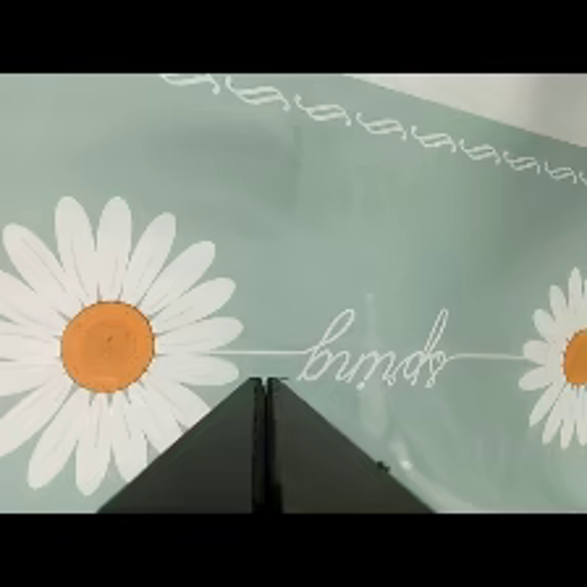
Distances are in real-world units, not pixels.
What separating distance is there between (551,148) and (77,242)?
10.98 inches

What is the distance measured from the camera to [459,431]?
1.177 ft

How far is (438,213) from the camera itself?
331 millimetres

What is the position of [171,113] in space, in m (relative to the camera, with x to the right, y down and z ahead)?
(-0.041, -0.077, 0.254)

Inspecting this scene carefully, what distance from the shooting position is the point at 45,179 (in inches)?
9.15

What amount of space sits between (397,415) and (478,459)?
0.074 m

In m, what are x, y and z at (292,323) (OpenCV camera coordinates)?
(0.009, 0.009, 0.294)

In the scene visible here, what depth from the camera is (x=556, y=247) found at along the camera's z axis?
1.252 ft

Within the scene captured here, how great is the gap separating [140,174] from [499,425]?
0.257 meters

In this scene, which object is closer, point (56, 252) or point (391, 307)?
point (56, 252)

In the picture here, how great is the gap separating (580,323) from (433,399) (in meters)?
0.129

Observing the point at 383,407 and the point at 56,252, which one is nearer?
the point at 56,252

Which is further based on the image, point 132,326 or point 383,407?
point 383,407

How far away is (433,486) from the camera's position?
354 mm

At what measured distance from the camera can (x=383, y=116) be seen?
0.307 m

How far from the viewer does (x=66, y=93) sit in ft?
0.764

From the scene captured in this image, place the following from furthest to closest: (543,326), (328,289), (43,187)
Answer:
(543,326)
(328,289)
(43,187)

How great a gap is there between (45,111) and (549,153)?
0.924ft

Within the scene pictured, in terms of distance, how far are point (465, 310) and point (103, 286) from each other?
0.200 meters

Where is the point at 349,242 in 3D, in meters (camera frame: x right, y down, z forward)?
(0.037, -0.030, 0.305)

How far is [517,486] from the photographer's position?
0.391m

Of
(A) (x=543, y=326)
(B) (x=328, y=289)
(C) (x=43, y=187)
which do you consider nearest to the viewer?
(C) (x=43, y=187)

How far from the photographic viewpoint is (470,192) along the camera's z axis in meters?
0.341
